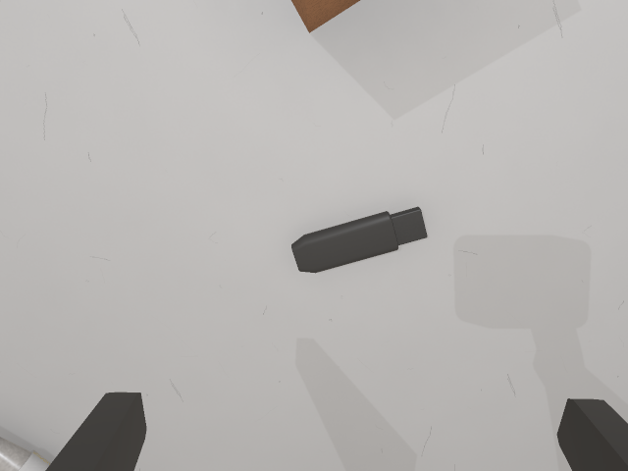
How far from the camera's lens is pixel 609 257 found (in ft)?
0.641

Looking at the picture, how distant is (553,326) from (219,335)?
5.68 inches

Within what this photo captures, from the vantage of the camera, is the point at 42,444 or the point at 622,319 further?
the point at 42,444

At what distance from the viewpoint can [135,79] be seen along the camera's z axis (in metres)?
0.175

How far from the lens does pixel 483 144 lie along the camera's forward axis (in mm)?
181

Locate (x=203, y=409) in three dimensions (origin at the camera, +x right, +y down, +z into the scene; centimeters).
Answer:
(-5.1, 8.0, 21.8)

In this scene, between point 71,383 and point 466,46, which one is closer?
point 466,46

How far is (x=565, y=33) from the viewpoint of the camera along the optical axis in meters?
0.170

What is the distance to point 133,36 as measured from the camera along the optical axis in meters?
0.170

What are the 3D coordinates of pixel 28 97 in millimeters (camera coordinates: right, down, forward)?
(-106, -51, 177)

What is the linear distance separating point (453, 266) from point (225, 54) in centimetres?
12.1

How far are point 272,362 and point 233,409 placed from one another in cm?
3.1

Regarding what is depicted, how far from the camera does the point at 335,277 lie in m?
0.198

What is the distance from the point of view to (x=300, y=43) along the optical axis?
0.560 ft

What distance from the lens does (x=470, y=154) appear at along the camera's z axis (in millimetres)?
183

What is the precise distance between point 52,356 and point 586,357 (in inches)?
9.25

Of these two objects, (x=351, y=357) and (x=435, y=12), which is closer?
(x=435, y=12)
